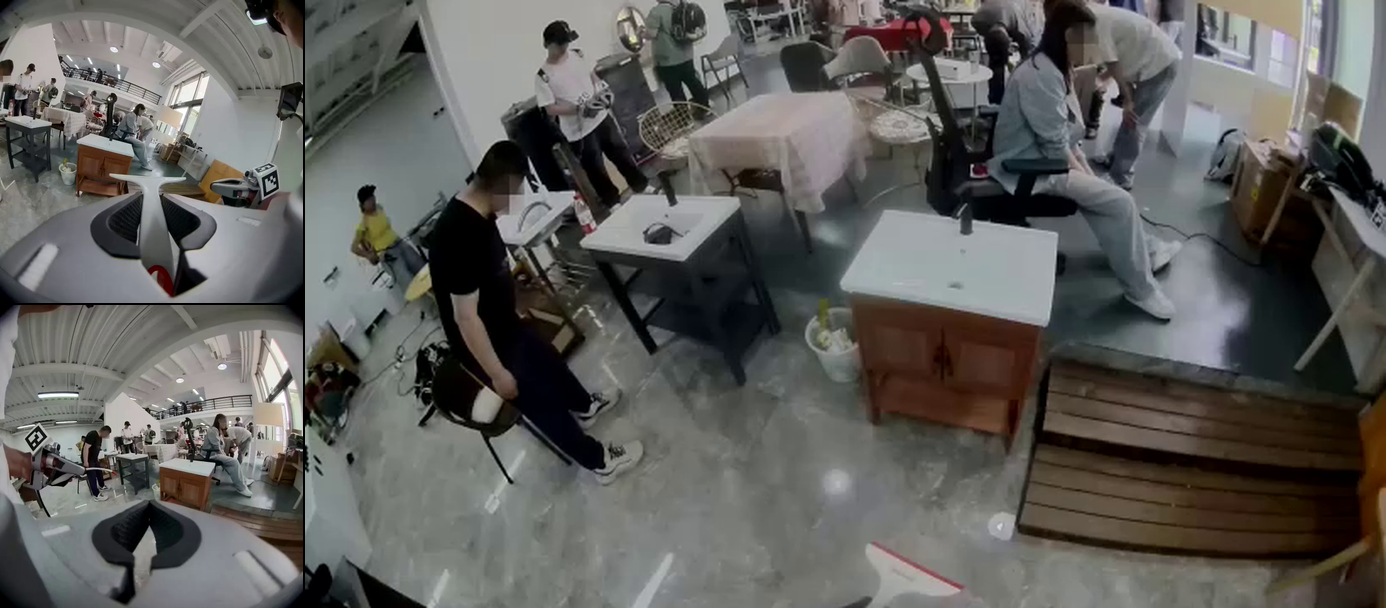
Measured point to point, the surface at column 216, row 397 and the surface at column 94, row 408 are 7.5 m apart.
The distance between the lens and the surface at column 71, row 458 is 4.6 m.
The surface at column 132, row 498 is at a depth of 1.7 m.
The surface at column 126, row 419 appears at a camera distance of 4.1 m.
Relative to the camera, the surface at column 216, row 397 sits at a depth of 4.6 m.
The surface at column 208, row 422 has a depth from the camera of 6.1 m.
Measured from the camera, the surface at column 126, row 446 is 3.7 m away.
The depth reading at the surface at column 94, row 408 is 3.7 m.
